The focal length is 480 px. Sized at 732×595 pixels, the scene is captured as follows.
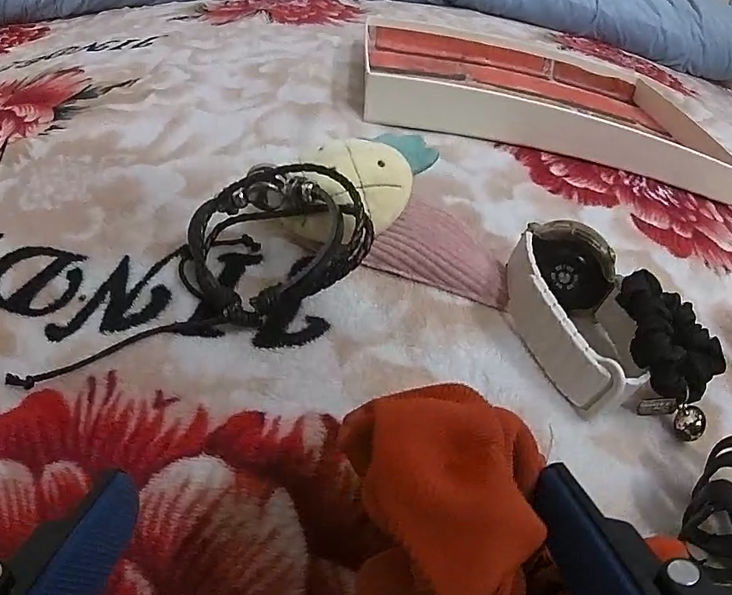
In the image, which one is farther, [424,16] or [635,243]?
[424,16]

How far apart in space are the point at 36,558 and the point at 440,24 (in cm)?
73.5

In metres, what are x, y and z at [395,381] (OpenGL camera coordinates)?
(0.010, -0.028, -0.157)

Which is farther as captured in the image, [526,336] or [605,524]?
[526,336]

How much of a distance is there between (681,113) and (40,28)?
1.045 metres

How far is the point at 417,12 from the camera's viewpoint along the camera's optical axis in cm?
67.5

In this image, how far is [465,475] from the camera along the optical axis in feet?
0.264

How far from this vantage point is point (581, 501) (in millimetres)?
87

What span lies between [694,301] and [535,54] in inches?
14.74

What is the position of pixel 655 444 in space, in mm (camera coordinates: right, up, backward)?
(108, -51, -148)

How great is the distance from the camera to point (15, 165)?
245mm

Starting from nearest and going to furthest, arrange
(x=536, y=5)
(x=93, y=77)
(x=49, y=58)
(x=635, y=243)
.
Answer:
1. (x=635, y=243)
2. (x=93, y=77)
3. (x=49, y=58)
4. (x=536, y=5)

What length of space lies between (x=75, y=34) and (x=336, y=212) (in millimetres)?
737

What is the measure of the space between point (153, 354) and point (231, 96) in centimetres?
24.5

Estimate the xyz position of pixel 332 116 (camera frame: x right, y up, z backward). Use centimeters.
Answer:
(-2.1, 11.9, -30.0)

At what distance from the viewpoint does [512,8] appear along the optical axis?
2.475 feet

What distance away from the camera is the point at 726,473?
0.136 m

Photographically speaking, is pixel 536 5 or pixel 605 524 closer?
pixel 605 524

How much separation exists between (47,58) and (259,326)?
556 millimetres

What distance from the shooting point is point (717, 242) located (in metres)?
0.272

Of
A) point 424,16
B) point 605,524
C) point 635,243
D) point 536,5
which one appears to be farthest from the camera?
point 536,5

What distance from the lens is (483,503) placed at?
0.076 metres

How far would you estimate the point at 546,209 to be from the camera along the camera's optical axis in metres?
0.257
